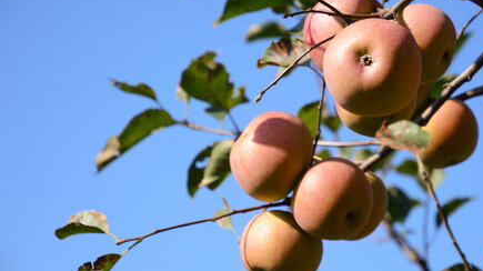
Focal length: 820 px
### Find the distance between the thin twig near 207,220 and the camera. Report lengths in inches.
Somewhere near 22.8 inches.

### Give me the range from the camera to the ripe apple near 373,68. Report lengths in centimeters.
Roughly 52.4 centimeters.

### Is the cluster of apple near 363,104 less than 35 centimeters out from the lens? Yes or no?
no

